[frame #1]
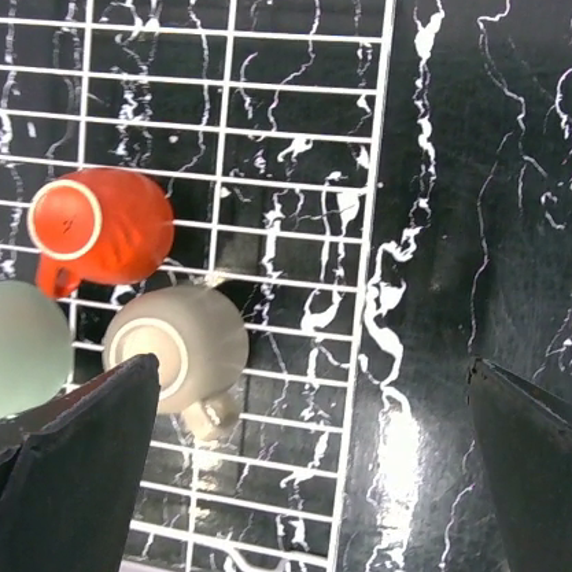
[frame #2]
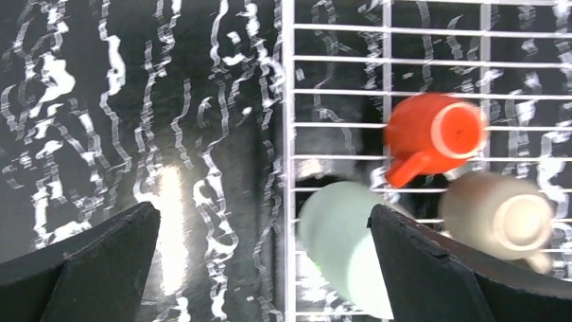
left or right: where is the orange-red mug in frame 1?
left
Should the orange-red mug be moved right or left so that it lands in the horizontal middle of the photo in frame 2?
left
